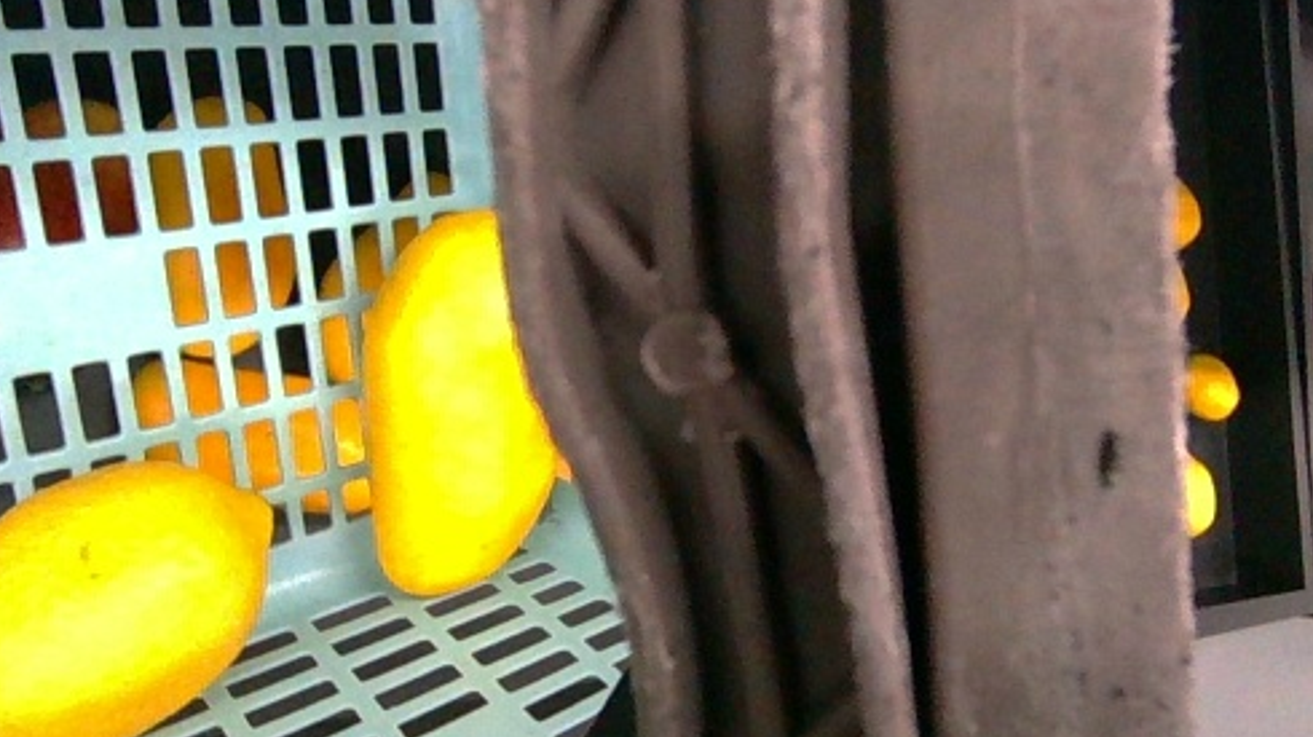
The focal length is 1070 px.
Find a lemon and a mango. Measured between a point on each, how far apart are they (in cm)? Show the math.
Lemon: at (81, 604), depth ≈ 25.0 cm
Mango: at (456, 403), depth ≈ 30.6 cm
Gap across the image ≈ 8.7 cm
Depth gap = 30.6 - 25.0 = 5.6 cm
Straight-line distance = √(gap across the image² + depth gap²) = √(8.7² + 5.6²) = 10.3 cm
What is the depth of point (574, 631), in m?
0.309
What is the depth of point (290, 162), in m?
0.313
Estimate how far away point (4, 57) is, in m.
0.270
